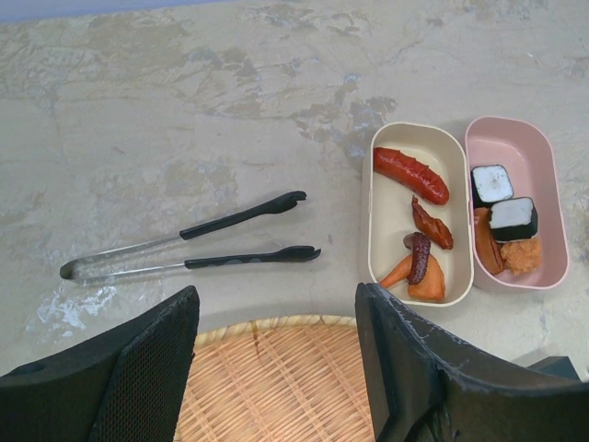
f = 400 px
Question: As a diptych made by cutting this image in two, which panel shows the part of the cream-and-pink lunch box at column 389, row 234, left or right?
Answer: Right

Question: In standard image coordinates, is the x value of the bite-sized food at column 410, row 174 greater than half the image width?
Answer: Yes

